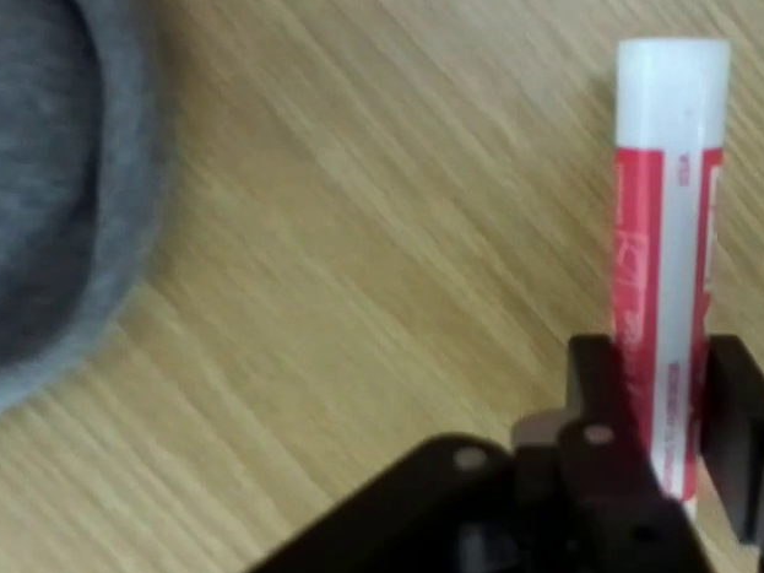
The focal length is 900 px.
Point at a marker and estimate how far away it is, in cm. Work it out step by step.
Location: (672, 222)
Edge pixels: (615, 265), (705, 272)
Span in the image = √((705 − 615)² + (272 − 265)²) = 90 px
True span ≈ 1.6 cm
Depth = focal length × true span / span in the image = 900 × 1.6 / 90 = 16.0 cm
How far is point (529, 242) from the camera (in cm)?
18.3
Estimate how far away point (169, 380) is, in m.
0.189
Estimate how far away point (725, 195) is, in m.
0.181
